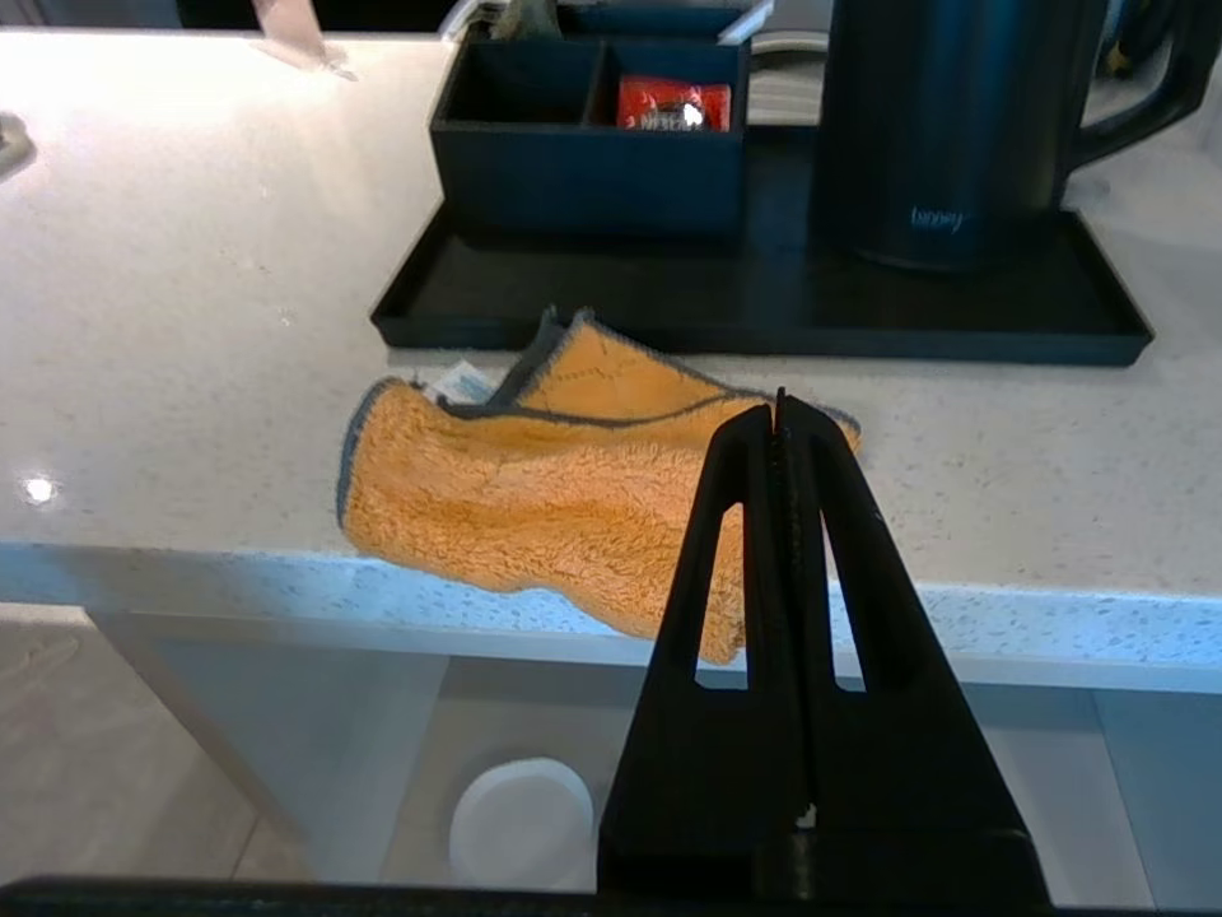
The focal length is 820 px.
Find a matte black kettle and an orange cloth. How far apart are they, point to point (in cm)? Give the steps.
Matte black kettle: at (946, 126), depth ≈ 38.5 cm
Orange cloth: at (527, 496), depth ≈ 27.7 cm
Gap in the image plane ≈ 24.3 cm
Depth gap = 38.5 − 27.7 = 10.8 cm
Total distance = √(gap in the image plane² + depth gap²) = √(24.3² + 10.8²) = 26.6 cm
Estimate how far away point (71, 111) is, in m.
0.604
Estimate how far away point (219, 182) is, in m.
0.517
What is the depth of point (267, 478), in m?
0.324
